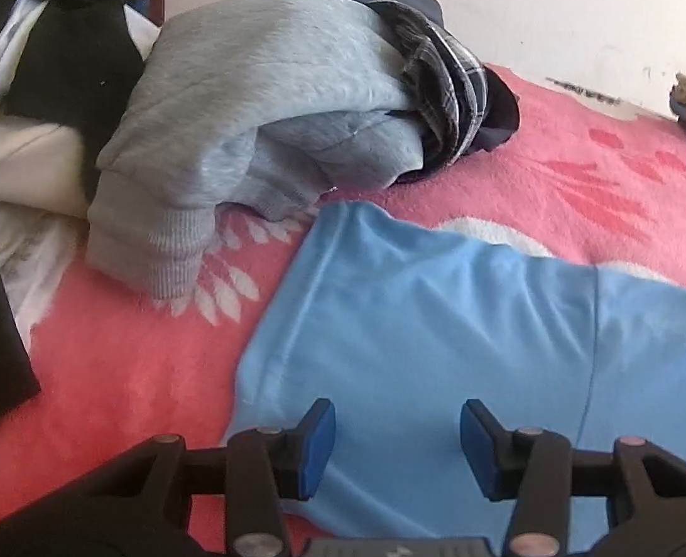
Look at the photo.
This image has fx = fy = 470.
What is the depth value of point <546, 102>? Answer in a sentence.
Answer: It's about 0.53m away.
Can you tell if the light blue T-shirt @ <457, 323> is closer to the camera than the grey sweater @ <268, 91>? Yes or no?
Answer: no
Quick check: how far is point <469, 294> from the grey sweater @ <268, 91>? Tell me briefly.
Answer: Around 0.13m, point to point.
